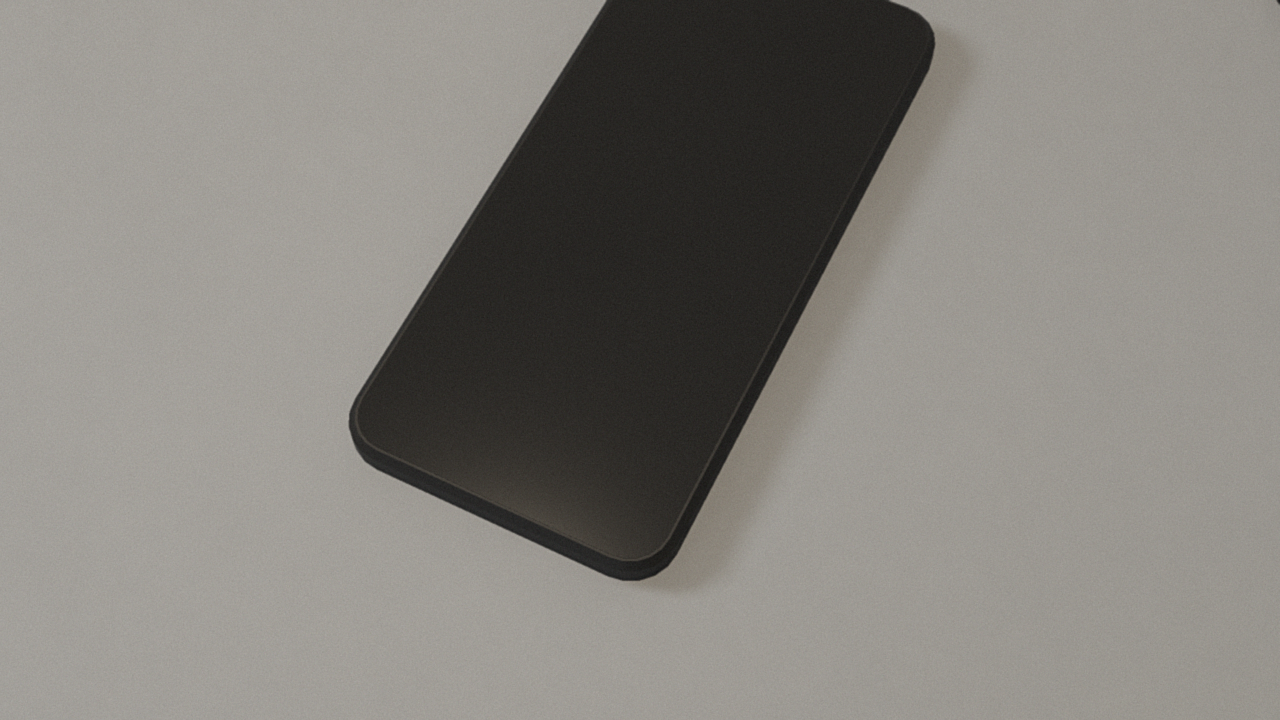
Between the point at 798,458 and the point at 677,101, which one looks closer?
the point at 798,458

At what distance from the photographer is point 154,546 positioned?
1.163 feet

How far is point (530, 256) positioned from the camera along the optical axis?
1.225ft

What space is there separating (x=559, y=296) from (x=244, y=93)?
92mm

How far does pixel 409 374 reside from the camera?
14.23 inches

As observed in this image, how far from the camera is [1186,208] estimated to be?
1.263ft

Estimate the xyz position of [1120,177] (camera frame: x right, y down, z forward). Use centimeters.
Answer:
(10.2, -3.9, 38.9)

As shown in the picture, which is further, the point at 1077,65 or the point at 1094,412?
the point at 1077,65

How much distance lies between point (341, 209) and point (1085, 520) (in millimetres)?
166

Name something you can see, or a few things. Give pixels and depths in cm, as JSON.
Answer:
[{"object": "phone", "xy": [641, 269], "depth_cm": 37.1}]

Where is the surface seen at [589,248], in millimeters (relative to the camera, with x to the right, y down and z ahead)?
(-10, -23, 374)

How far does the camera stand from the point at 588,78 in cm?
39.4

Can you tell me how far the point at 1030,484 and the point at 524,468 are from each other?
9.8 centimetres

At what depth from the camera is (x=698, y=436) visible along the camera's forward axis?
1.161 ft

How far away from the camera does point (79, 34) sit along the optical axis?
413 mm

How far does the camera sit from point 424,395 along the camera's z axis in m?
0.359

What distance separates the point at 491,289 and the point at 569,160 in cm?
3.5

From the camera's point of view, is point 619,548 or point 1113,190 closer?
point 619,548
